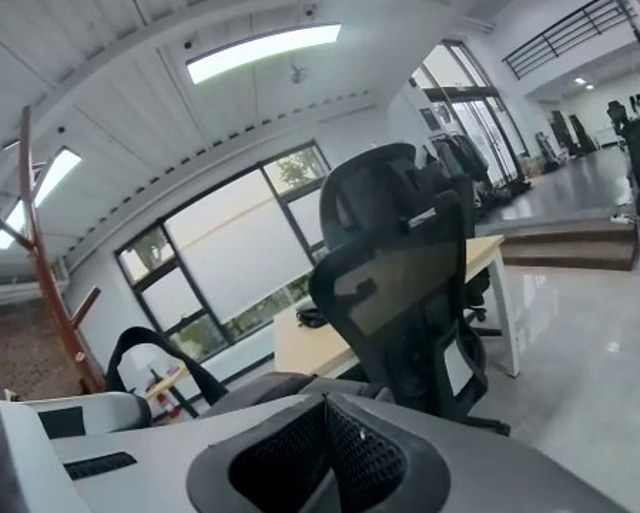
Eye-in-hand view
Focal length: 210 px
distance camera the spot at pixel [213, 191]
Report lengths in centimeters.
287.0cm, roughly.
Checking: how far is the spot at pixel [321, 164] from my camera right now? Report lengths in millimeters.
Maybe 3192mm.
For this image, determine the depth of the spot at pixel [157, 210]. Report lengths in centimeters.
Somewhere near 256.0cm.
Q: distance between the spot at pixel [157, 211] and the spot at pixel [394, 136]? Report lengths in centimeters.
I get 360.3cm.
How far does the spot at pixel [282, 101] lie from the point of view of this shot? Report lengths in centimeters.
About 243.5cm.
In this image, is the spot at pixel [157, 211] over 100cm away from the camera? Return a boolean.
true
